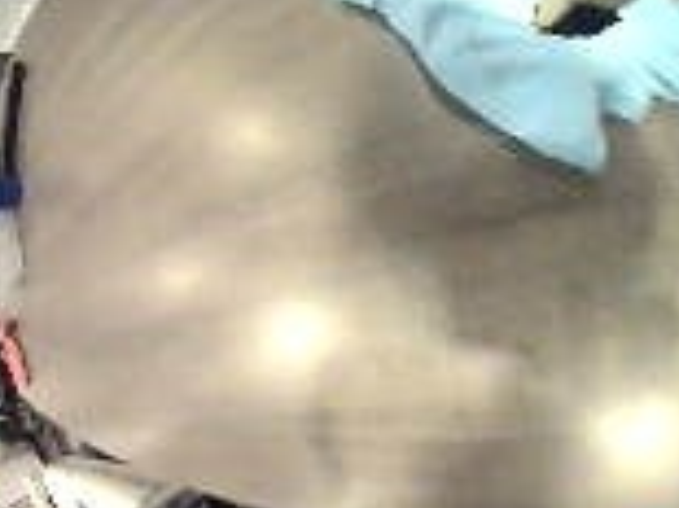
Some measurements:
Question: please estimate depth for point column 24, row 212
Use mm. Format: JSON
Answer: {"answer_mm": 535}

Question: please estimate depth for point column 190, row 453
Use mm. Format: JSON
Answer: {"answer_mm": 313}

Question: please estimate depth for point column 352, row 453
Use mm. Format: JSON
Answer: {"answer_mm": 233}

